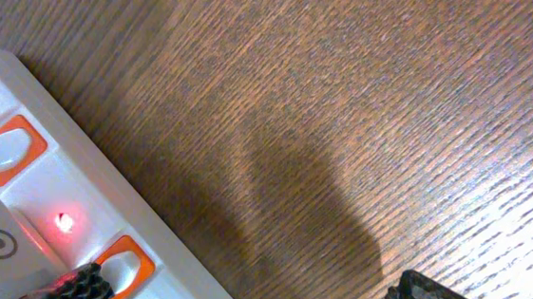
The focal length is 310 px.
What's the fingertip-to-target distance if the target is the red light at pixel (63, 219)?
64 millimeters
